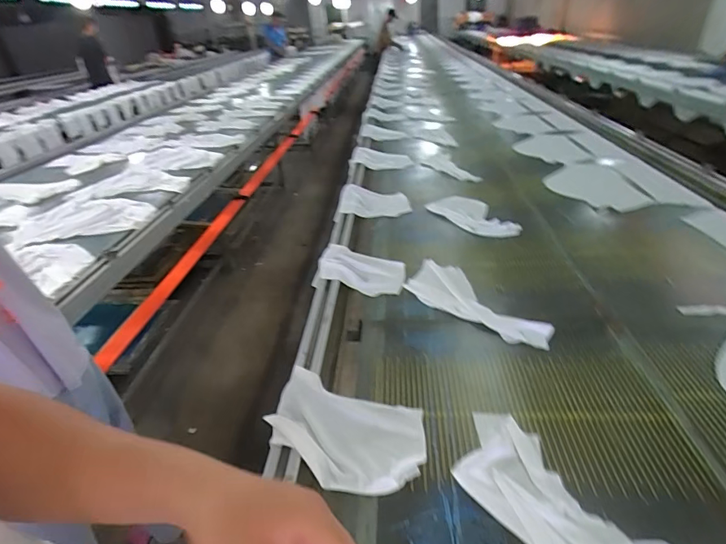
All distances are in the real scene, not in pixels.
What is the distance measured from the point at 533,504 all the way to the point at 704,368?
477 millimetres

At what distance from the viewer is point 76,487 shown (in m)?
0.281

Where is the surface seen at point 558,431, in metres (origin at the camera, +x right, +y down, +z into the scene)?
(0.326, 0.267, 0.681)

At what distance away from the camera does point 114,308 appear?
7.069 ft

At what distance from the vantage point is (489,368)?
2.625 ft

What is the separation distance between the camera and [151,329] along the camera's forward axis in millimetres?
2025

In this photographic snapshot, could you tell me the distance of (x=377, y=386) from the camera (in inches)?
30.50

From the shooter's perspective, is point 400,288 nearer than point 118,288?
Yes

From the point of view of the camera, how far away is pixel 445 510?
57.2 cm

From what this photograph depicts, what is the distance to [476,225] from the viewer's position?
1.393m

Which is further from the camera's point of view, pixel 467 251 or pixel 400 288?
pixel 467 251

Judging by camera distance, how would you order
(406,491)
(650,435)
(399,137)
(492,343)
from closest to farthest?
1. (406,491)
2. (650,435)
3. (492,343)
4. (399,137)

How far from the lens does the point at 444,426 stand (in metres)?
0.693

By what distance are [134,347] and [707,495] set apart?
2038mm

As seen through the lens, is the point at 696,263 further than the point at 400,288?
Yes

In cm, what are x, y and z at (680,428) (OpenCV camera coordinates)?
(52.3, 25.7, 67.1)

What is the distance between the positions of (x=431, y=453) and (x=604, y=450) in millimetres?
274

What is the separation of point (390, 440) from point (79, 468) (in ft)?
1.559

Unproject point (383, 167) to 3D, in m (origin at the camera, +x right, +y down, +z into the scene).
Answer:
(0.099, -0.516, 2.006)

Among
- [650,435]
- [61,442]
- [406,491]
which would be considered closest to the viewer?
[61,442]

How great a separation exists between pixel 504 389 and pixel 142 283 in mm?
2134

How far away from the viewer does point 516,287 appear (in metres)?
1.063

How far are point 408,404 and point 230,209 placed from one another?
75.89 inches
